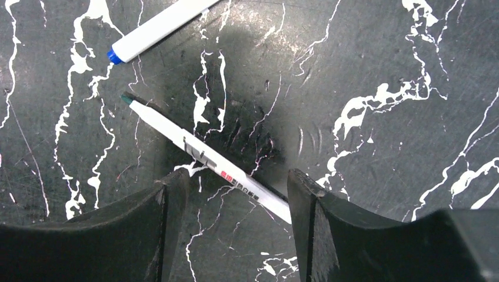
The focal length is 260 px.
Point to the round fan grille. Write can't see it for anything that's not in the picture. can't see it
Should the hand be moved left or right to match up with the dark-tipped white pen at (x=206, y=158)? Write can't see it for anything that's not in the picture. Left, I think.
